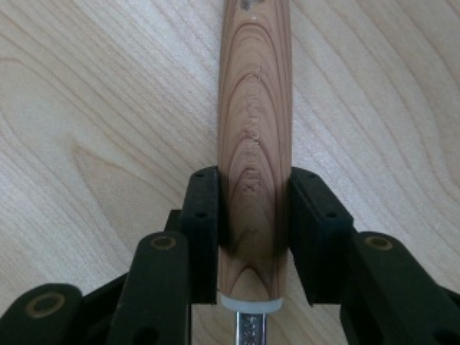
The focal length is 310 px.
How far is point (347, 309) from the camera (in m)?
0.073
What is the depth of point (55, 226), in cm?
11.4
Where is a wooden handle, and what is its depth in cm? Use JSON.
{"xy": [255, 92], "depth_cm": 8.6}
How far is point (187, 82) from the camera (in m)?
0.111
